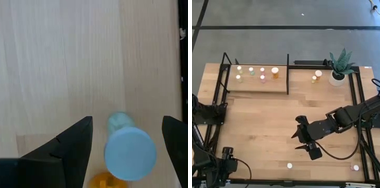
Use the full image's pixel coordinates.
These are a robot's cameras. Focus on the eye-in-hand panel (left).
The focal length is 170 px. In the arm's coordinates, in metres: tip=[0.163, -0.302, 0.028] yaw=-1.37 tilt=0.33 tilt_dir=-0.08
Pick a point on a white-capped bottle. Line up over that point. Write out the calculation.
White-capped bottle: at (128, 149)
Where the gripper would land: (126, 124)
Offset right in the picture ≈ -0.004 m
Offset up in the picture ≈ -0.006 m
Picture right, in the arm's axes = (cos(yaw), sin(yaw)) = (cos(-1.37), sin(-1.37)) = (0.199, -0.980)
Picture up, in the arm's axes = (-sin(yaw), cos(yaw)) = (0.980, 0.199)
Move = offset right * picture right + offset up * picture up = -0.004 * (0.199, -0.980) + (-0.006) * (0.980, 0.199) = (-0.007, 0.003) m
Target = tip + move = (0.163, -0.302) + (-0.007, 0.003) = (0.156, -0.299) m
Distance to move = sqrt((-0.007)^2 + 0.003^2) = 0.008 m
Lined up to begin with (within 0.02 m)? 0.008 < 0.02, so yes
